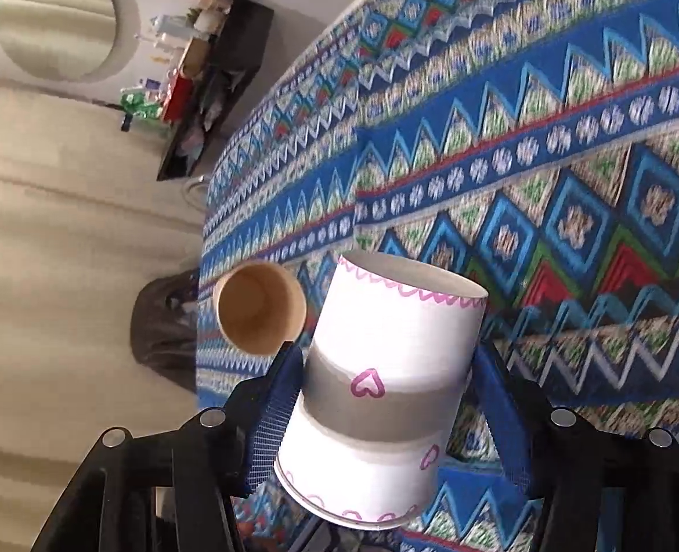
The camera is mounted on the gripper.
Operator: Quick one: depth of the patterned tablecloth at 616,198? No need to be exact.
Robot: 11 centimetres
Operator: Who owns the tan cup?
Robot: Can't tell from the photo.
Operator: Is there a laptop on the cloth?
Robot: No, there is no laptop in view.
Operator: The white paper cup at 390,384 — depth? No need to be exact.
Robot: 10 centimetres
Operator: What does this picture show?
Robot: A black gripper is around a white cup with pink markings, with a tan cup nearby and a colorful patterned cloth beneath, and a dark shelf of items in the background.
